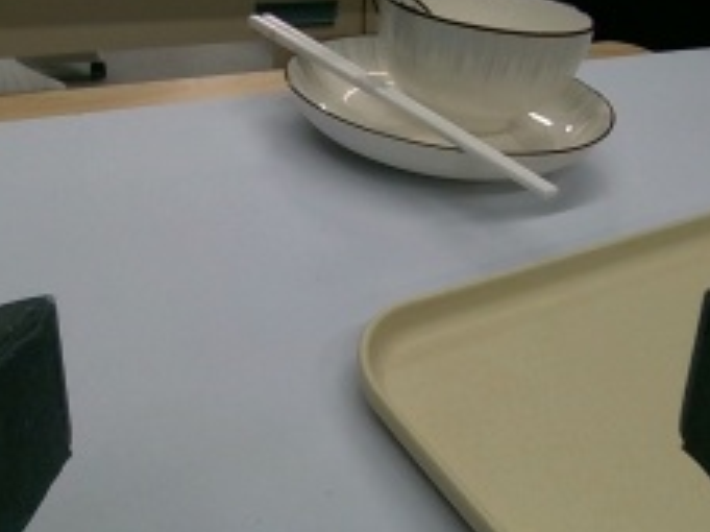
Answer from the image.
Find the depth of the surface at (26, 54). It's about 124.8 centimeters away.
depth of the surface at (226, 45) The depth is 148.1 centimeters.
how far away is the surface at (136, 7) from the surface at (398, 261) I'd say 122.6 centimeters.
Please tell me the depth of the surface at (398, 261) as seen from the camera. That's 28.3 centimeters.
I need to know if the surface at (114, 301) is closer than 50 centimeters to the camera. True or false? true
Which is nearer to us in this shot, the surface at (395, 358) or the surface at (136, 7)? The nearer one is the surface at (395, 358).
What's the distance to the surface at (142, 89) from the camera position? Looks like 46.7 centimeters.
